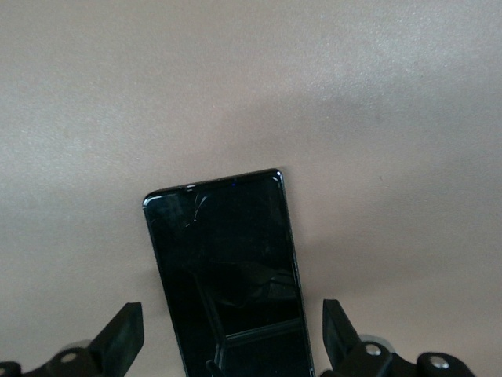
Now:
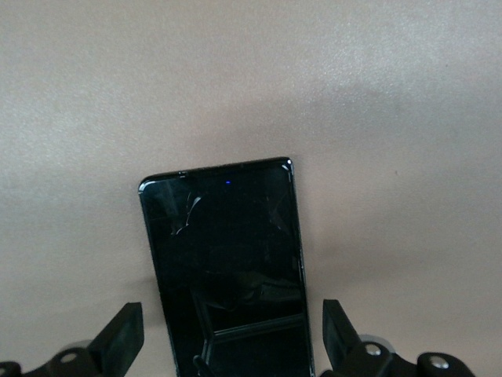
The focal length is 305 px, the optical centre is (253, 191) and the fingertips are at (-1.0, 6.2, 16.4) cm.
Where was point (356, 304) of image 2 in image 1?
[354, 303]
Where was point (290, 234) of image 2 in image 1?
[283, 239]
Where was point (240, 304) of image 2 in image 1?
[249, 302]
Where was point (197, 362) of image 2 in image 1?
[210, 366]
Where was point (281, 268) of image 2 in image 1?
[278, 269]
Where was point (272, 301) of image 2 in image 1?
[279, 299]
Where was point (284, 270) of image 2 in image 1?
[282, 271]
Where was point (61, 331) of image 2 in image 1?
[67, 331]
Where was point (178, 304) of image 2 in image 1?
[184, 308]
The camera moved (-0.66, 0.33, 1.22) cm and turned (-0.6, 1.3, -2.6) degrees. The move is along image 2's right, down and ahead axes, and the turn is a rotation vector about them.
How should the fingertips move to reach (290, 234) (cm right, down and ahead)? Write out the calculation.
Same point in image 1: (283, 239)
Lens distortion: small
Corrected for the turn = (283, 239) rotated by (0.6, -1.3, 2.6) degrees = (274, 237)
Shift in x = 274 - 290 = -16 px
Pixels from centre = 274 - 253 = 21 px
Depth = (focal length · move right - pixels from centre · move ahead) / shift = (305 · (-0.66) - 21 · 1.22) / (-16) = (-201.3 - 25.62) / (-16) = -226.92 / (-16) = 14.2 cm
Right of the camera = (x - centre x) · depth / focal length = (290 - 253) · 14.2 / 305 = 1.7 cm
Down from the camera = (y - centre y) · depth / focal length = (234 - 191) · 14.2 / 305 = 2.0 cm
Offset = (right, down, depth) - fingertips = (1.7, 2.0, 14.2) - (-1.0, 6.2, 16.4) = (2.7, -4.2, -2.2) cm
Is that point where the fingertips would close? no
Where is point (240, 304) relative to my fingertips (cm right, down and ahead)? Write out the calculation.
Same point in image 1: (249, 302)
Lens distortion: small
Corrected for the turn = (249, 302) rotated by (0.6, -1.3, 2.6) degrees = (237, 298)
Shift in y = 298 - 304 = -6 px, too small to triangulate
Estimated depth ≈ 15.0 cm
Right of the camera = (x - centre x) · depth / focal length = (240 - 253) · 15.0 / 305 = -0.6 cm
Down from the camera = (y - centre y) · depth / focal length = (304 - 191) · 15.0 / 305 = 5.6 cm
Offset = (right, down, depth) - fingertips = (-0.6, 5.6, 15.0) - (-1.0, 6.2, 16.4) = (0.4, -0.6, -1.4) cm
Is that point where the fingertips would close? yes
